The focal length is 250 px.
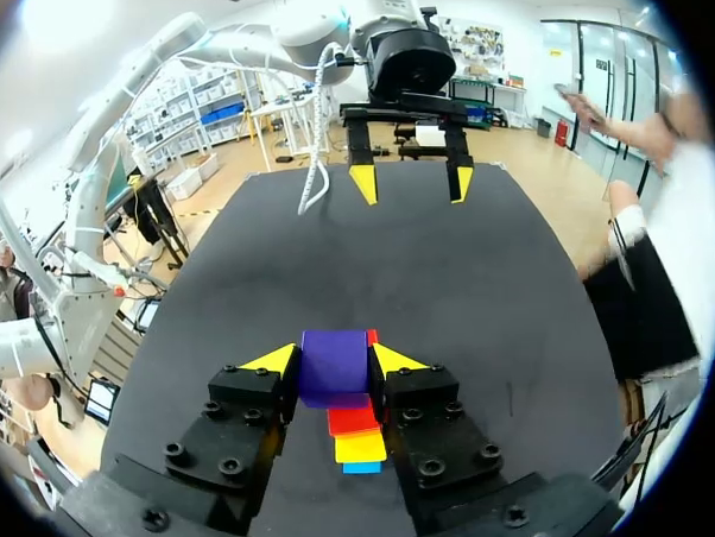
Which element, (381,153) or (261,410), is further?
(381,153)

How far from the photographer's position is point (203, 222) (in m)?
1.950

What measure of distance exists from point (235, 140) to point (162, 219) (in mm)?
3501

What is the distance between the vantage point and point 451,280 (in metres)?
0.314

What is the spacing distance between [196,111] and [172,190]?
2.309m

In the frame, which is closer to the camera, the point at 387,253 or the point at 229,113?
the point at 387,253

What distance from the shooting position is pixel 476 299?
28.9 centimetres

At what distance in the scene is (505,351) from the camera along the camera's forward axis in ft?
0.774

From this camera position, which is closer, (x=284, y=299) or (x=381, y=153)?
(x=284, y=299)

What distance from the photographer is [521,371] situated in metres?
0.215

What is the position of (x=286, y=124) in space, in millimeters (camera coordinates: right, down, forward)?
(-791, -1647, 2449)

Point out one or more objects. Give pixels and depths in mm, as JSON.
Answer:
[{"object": "purple cube", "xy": [333, 364], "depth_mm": 98}]

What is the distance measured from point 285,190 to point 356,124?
0.344 metres

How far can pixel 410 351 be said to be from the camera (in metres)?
0.255

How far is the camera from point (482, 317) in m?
0.270

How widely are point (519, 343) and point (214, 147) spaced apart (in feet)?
16.658

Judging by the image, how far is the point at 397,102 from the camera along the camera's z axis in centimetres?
21.3

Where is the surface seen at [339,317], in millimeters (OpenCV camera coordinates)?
(-21, 58, 293)
